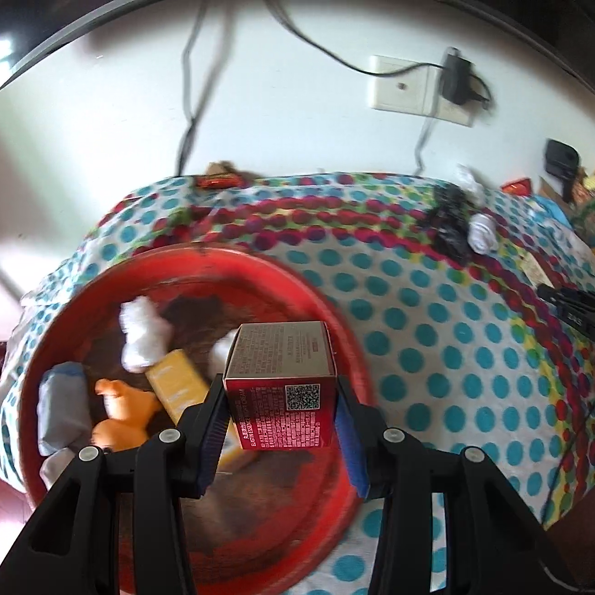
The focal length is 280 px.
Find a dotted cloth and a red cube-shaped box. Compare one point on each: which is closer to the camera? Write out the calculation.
Dotted cloth: pixel (470, 360), depth ≈ 22.5 cm
Red cube-shaped box: pixel (279, 370), depth ≈ 10.5 cm
Compare the depths: 10.5 < 22.5
Closer: red cube-shaped box
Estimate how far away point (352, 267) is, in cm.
29.3
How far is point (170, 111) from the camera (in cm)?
30.1
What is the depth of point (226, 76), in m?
0.269
